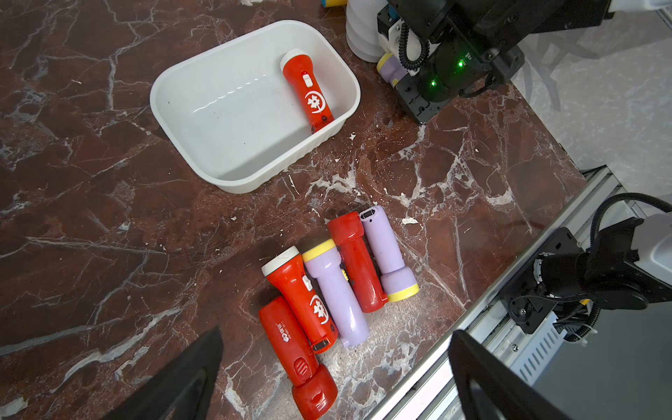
Pushing the shallow white plastic tub at (227,111) from its left side in the image, would it travel toward the edge or the middle of the photo? the middle
Seen from the camera, to align the gripper with the lilac flashlight at (397,279), should I move the lilac flashlight at (397,279) left or right? left
To get rid of the part of the shallow white plastic tub at (227,111) with a single half-width crop, which side should I cut away, right or left? left
